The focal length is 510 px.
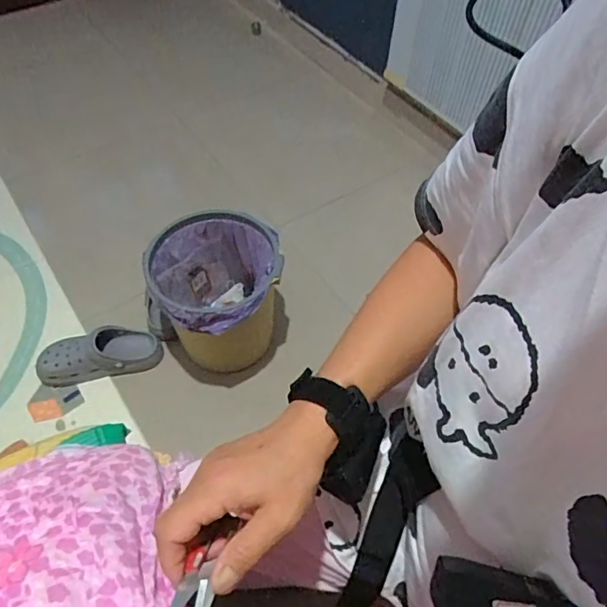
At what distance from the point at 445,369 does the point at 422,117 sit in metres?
1.369

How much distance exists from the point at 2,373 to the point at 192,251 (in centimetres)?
51.5

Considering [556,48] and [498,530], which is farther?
[498,530]

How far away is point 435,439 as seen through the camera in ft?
1.135

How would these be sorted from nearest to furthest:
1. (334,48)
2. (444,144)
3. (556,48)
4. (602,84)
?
(602,84), (556,48), (444,144), (334,48)

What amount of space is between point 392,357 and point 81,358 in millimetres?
884

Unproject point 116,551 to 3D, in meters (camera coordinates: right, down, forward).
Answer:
(-0.127, 0.169, 0.347)

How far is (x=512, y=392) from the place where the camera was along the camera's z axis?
28.7 cm

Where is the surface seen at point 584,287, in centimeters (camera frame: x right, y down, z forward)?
(13.6, -0.8, 24.7)

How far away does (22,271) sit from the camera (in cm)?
128.2

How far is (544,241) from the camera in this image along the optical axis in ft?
0.858

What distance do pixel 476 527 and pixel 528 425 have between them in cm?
9.1

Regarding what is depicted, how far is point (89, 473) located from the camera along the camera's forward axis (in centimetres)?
45.3

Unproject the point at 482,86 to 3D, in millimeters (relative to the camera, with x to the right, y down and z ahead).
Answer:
(492, -596, 1403)

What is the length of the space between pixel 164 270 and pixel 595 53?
882 mm

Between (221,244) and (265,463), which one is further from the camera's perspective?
(221,244)

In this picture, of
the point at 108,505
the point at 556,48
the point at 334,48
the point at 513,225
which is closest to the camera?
the point at 556,48

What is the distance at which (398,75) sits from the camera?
1514mm

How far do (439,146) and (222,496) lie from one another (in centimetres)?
144.4

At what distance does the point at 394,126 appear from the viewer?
157.0cm

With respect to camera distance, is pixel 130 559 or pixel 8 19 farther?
pixel 8 19

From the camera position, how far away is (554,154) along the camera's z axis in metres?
0.271

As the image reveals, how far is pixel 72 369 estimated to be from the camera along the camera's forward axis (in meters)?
1.082
